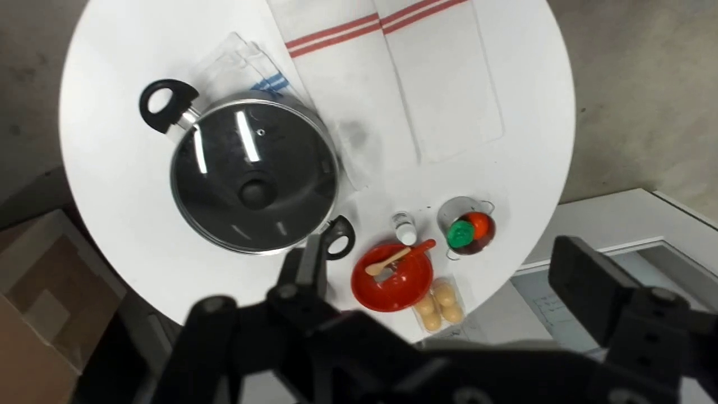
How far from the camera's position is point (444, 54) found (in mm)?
668

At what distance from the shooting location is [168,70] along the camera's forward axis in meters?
0.635

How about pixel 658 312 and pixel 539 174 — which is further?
pixel 539 174

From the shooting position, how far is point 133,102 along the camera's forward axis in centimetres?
64.9

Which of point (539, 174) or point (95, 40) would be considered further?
point (539, 174)

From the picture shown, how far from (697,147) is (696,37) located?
419 mm

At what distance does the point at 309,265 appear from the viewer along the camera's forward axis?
13.2 centimetres

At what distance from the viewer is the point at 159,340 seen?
1.151m

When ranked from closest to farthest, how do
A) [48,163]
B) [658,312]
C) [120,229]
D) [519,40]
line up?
[658,312] < [519,40] < [120,229] < [48,163]

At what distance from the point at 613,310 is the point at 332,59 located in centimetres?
60.2

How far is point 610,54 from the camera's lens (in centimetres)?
135.5

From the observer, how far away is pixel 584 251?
142mm

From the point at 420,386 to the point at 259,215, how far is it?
2.004 ft

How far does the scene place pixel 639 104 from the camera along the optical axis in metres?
1.448

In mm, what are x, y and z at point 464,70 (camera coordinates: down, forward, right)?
(-220, 682, 175)

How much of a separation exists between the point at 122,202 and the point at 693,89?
5.867 ft

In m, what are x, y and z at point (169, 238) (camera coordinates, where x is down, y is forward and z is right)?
(0.066, 0.760, -0.350)

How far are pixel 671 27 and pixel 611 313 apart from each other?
64.81 inches

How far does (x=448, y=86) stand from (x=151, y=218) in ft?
1.870

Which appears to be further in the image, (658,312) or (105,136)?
(105,136)

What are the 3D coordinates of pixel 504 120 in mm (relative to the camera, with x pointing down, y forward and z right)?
(-145, 725, 256)

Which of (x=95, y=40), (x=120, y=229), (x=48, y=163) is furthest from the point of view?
(x=48, y=163)

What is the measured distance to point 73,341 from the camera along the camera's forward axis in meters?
0.843
